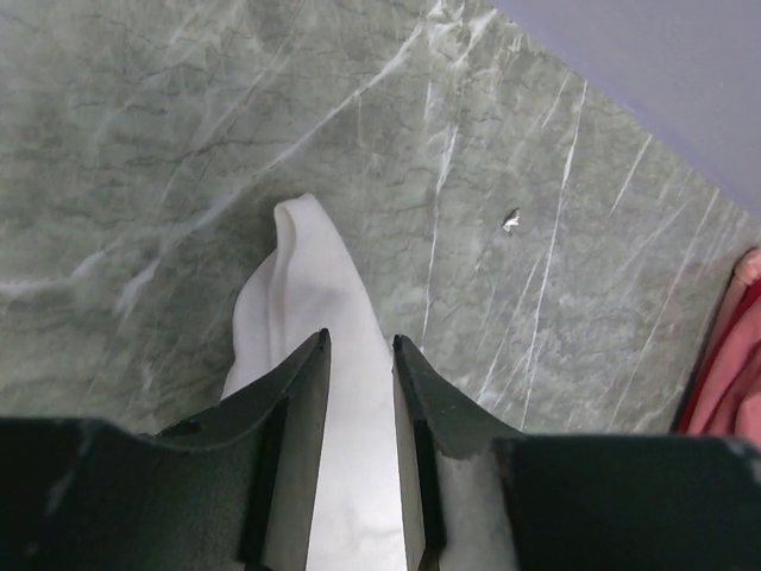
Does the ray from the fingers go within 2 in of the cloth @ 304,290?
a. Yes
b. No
a

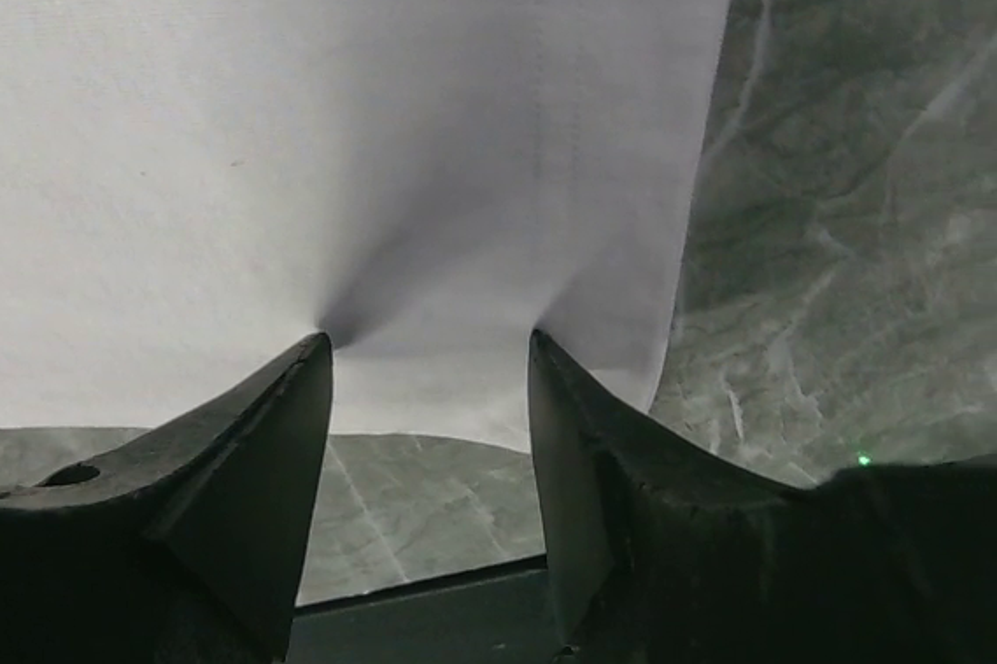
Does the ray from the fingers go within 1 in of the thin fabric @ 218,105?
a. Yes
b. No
b

